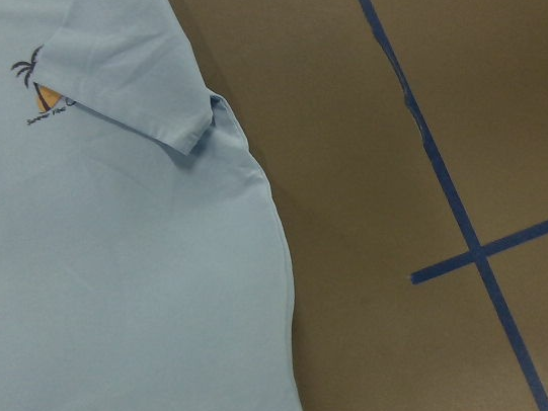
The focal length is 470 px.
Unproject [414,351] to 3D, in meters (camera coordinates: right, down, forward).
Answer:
(0.117, 0.121, 0.391)

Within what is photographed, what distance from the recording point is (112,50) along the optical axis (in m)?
0.44

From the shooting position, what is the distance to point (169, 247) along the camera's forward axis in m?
0.41

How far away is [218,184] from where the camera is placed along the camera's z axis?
0.42 metres

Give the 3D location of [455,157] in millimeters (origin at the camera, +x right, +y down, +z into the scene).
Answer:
(154, -41, 402)

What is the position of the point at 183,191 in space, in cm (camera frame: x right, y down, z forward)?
(-8.1, -1.2, 41.8)

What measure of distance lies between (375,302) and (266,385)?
0.379 feet

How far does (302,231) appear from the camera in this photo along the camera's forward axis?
0.41 meters

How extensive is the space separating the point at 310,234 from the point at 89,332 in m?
0.21

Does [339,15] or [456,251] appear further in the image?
[339,15]

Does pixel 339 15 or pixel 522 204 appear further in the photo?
pixel 339 15

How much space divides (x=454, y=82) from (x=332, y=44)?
11.1cm

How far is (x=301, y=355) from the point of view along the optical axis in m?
0.40

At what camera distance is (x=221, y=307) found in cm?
40.7

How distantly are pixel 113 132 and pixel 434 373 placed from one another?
349 mm

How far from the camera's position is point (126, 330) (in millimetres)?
413

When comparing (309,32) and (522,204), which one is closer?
(522,204)

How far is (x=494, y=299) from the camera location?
38.9 centimetres

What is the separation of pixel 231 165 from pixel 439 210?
0.18 metres

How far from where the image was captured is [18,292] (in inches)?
16.72

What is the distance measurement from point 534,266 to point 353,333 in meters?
0.16
